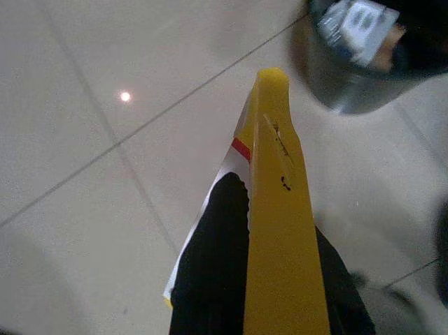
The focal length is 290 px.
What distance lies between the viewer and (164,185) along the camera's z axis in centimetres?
59.3

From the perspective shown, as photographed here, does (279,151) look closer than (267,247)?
No

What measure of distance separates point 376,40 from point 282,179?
496 mm

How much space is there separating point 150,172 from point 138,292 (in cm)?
24.9

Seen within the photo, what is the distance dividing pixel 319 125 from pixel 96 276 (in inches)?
21.99

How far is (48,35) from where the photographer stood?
0.665 m

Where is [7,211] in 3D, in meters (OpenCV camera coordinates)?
(-0.508, 0.100, 0.658)

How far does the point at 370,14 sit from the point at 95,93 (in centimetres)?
55.6

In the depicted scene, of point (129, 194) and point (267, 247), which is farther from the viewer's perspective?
point (129, 194)

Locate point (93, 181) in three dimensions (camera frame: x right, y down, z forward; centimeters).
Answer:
(-29.0, 2.8, 61.8)

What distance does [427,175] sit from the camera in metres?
0.527

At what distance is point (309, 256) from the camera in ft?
0.209

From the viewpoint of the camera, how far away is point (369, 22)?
1.489 feet

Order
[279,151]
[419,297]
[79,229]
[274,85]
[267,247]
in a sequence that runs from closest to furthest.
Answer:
[267,247]
[279,151]
[274,85]
[419,297]
[79,229]

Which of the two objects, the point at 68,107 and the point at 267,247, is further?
the point at 68,107

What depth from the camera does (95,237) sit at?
60.8cm

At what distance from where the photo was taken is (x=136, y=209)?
59.8 cm

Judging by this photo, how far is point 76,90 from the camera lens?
0.643 m

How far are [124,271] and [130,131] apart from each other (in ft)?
0.973

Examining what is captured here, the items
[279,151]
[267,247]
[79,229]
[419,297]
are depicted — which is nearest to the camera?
[267,247]

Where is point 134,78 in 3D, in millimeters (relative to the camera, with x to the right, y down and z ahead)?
(-201, -196, 621)

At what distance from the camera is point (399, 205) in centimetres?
53.0

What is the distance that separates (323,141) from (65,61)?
1.974 feet
